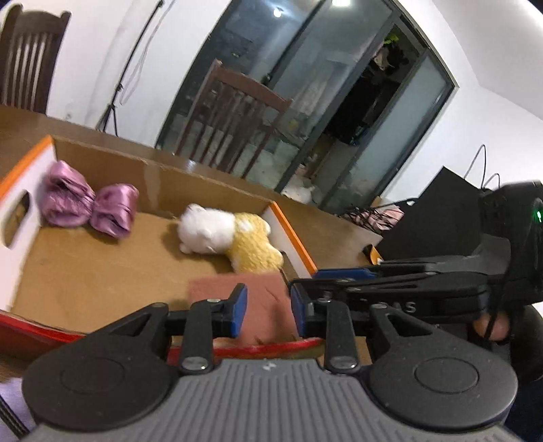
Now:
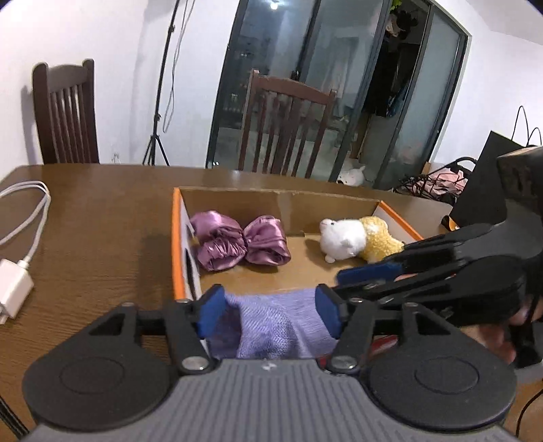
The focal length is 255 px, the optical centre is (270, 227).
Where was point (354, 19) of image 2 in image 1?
[342, 41]
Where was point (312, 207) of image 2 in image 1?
[188, 190]
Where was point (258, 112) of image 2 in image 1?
[210, 103]
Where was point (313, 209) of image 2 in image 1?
[189, 192]
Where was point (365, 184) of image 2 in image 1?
[310, 204]
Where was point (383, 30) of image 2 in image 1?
[368, 60]
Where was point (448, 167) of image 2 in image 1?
[397, 205]
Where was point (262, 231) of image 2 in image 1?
[109, 195]
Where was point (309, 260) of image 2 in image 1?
[160, 243]
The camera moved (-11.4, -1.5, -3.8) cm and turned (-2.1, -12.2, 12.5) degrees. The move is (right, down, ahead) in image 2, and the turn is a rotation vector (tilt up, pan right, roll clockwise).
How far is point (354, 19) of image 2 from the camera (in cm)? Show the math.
Match in image 1: (342, 41)
Lens distortion: too large to triangulate
Estimated depth ≈ 146.4 cm
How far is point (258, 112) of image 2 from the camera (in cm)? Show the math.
Match in image 1: (210, 103)
Lens distortion: too large to triangulate
Estimated depth ≈ 112.2 cm
